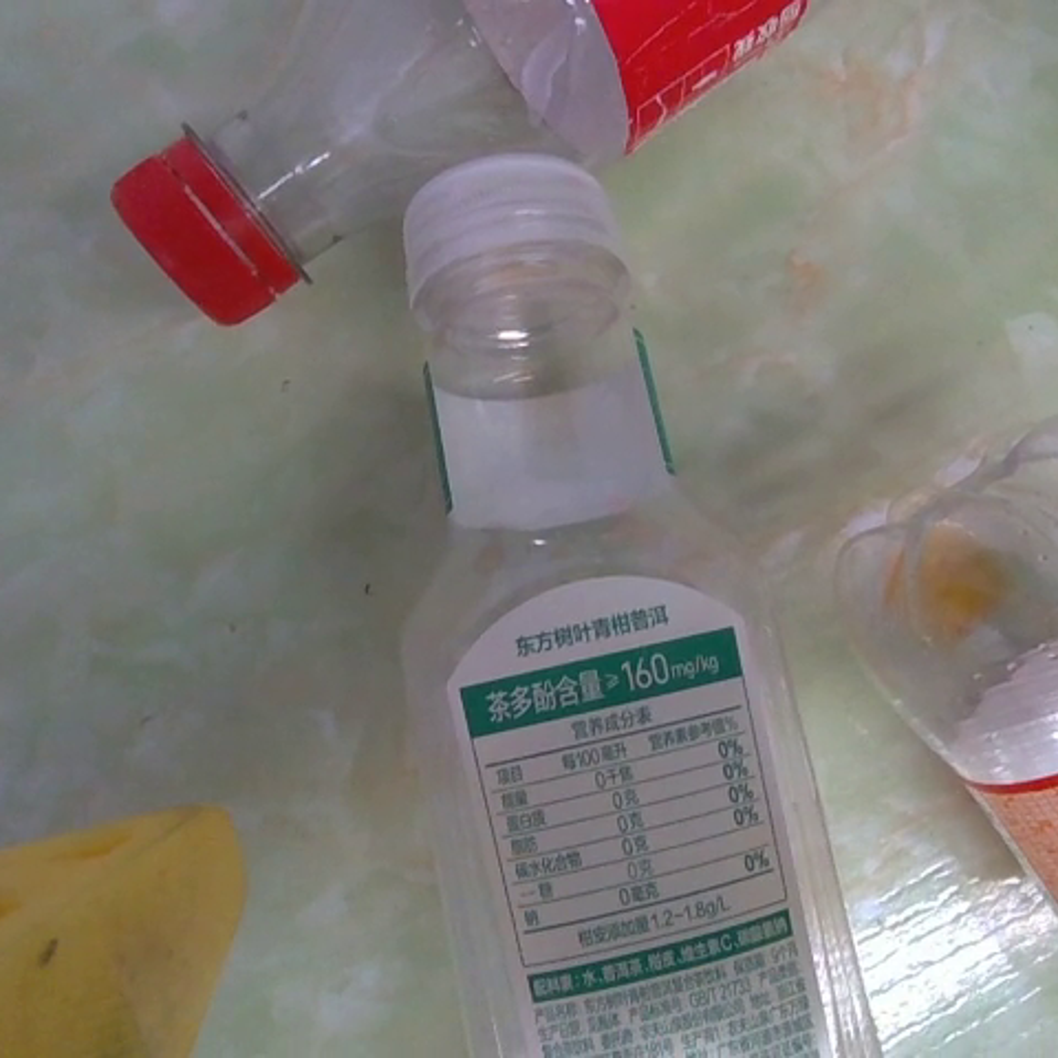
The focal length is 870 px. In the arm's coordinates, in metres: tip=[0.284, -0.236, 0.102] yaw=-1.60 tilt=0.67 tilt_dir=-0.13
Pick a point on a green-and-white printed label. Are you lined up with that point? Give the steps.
Green-and-white printed label: pixel (600, 699)
Where the gripper would land if lowered straight down: (652, 771)
Gap right in the picture: about -0.007 m
Gap up in the picture: about 0.010 m
Picture right, in the arm's axes = (cos(yaw), sin(yaw)) = (cos(-1.60), sin(-1.60)) = (-0.029, -1.000)
Picture up, in the arm's axes = (-sin(yaw), cos(yaw)) = (1.000, -0.029)
Move = gap right * picture right + gap up * picture up = -0.007 * (-0.029, -1.000) + 0.010 * (1.000, -0.029) = (0.010, 0.007) m
Target = tip + move = (0.284, -0.236) + (0.010, 0.007) = (0.294, -0.229) m
Distance to move = sqrt(0.010^2 + 0.007^2) = 0.012 m
Lined up (within 0.02 m)? 0.012 < 0.02, so yes
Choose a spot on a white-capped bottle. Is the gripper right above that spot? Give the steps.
White-capped bottle: pixel (635, 860)
Where the gripper would land if lowered straight down: (652, 771)
Gap right in the picture: about -0.003 m
Gap up in the picture: about -0.012 m
Picture right, in the arm's axes = (cos(yaw), sin(yaw)) = (cos(-1.60), sin(-1.60)) = (-0.029, -1.000)
Picture up, in the arm's axes = (-sin(yaw), cos(yaw)) = (1.000, -0.029)
Move = gap right * picture right + gap up * picture up = -0.003 * (-0.029, -1.000) + (-0.012) * (1.000, -0.029) = (-0.012, 0.003) m
Target = tip + move = (0.284, -0.236) + (-0.012, 0.003) = (0.272, -0.233) m
Distance to move = sqrt((-0.012)^2 + 0.003^2) = 0.012 m
Lined up (within 0.02 m)? 0.012 < 0.02, so yes
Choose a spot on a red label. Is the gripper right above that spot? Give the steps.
Red label: pixel (673, 45)
Where the gripper would land if lowered straight down: (652, 771)
Gap right in the picture: about 0.003 m
Gap up in the picture: about 0.116 m
Picture right, in the arm's axes = (cos(yaw), sin(yaw)) = (cos(-1.60), sin(-1.60)) = (-0.029, -1.000)
Picture up, in the arm's axes = (-sin(yaw), cos(yaw)) = (1.000, -0.029)
Move = gap right * picture right + gap up * picture up = 0.003 * (-0.029, -1.000) + 0.116 * (1.000, -0.029) = (0.116, -0.006) m
Target = tip + move = (0.284, -0.236) + (0.116, -0.006) = (0.400, -0.242) m
Distance to move = sqrt(0.116^2 + (-0.006)^2) = 0.116 m
Lined up (within 0.02 m)? 0.116 >= 0.02, so no
